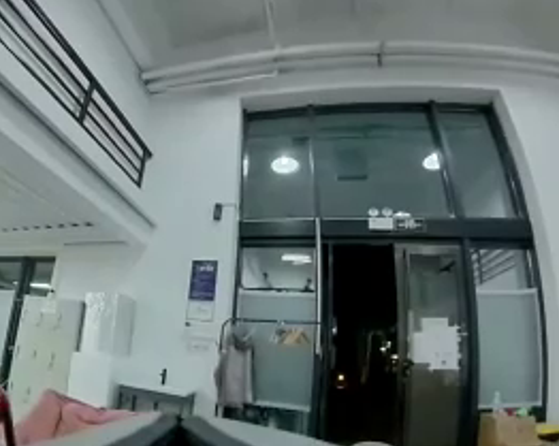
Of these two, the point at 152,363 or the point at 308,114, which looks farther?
the point at 308,114

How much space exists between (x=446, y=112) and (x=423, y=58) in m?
0.836

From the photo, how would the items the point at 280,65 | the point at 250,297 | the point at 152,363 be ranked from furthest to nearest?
the point at 280,65 > the point at 250,297 > the point at 152,363

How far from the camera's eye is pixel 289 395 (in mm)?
3217

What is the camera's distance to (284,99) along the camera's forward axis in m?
4.569

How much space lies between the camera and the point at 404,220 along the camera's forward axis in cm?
390.6

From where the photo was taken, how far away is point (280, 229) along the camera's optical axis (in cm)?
392.5

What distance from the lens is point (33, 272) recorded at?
12.714ft

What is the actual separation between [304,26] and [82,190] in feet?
13.570

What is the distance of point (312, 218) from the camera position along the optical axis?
3988 millimetres

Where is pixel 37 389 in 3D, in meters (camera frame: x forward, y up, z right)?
(2.559, -1.852, -2.563)

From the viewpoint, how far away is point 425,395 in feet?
10.553

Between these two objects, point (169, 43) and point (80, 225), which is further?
point (169, 43)

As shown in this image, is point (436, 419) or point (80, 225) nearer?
point (436, 419)

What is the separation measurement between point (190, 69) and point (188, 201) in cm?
189.7

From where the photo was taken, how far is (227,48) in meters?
4.798

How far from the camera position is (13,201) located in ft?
9.728

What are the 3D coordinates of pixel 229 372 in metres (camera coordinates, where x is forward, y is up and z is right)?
(2.942, -1.461, -0.433)

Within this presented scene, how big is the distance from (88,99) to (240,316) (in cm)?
288.2

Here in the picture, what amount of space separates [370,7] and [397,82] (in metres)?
1.238

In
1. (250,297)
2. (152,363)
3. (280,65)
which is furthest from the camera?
(280,65)

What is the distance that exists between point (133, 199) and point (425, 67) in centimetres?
429.7

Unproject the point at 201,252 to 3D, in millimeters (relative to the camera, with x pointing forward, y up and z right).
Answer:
(3573, -335, -867)
